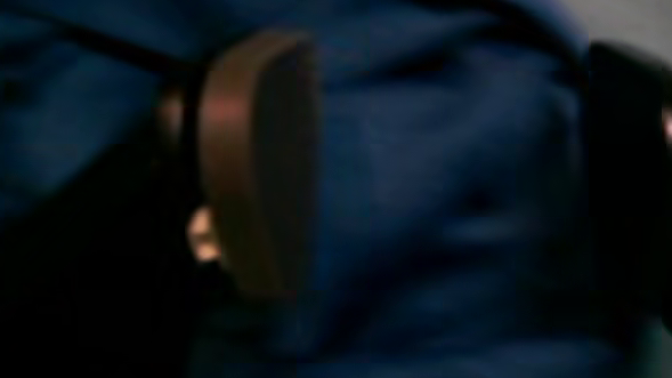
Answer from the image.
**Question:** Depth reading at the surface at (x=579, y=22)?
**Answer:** 134 mm

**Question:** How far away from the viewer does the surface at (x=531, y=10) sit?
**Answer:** 119 mm

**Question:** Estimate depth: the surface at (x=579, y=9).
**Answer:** 134 mm

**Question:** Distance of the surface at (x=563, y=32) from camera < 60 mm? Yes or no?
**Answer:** no

